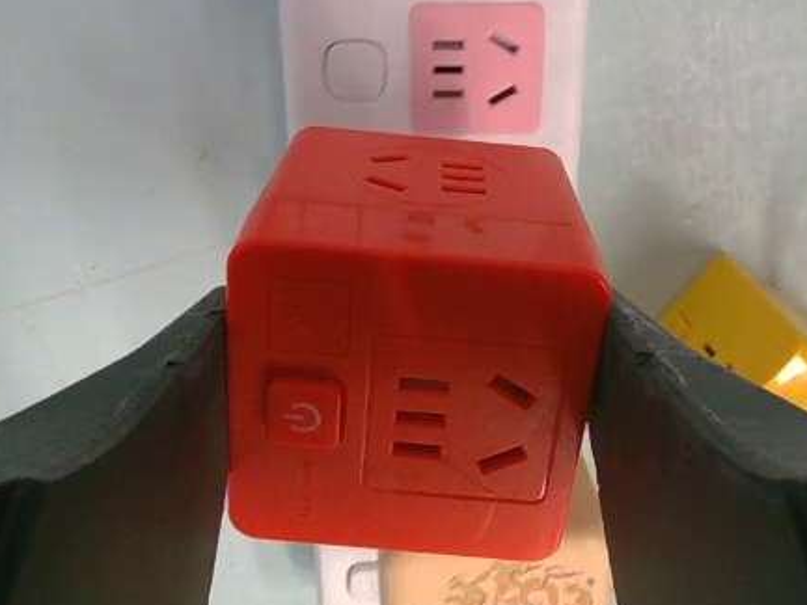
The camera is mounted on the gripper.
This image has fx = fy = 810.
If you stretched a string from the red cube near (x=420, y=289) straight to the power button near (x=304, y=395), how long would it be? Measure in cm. 2.5
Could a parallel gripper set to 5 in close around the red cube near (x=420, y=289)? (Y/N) Y
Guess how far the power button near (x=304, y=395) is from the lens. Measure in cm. 12.4
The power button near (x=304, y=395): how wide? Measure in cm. 1.2
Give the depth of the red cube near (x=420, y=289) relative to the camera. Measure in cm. 11.9
